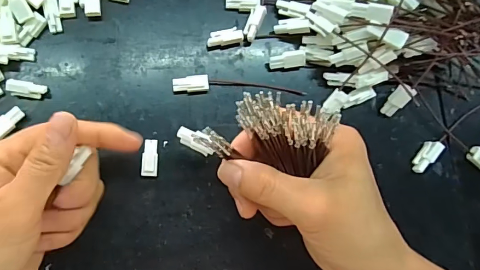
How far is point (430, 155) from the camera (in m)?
0.275
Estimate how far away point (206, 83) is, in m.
0.277
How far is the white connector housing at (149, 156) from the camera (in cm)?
27.1
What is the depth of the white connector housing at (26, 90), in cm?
27.0
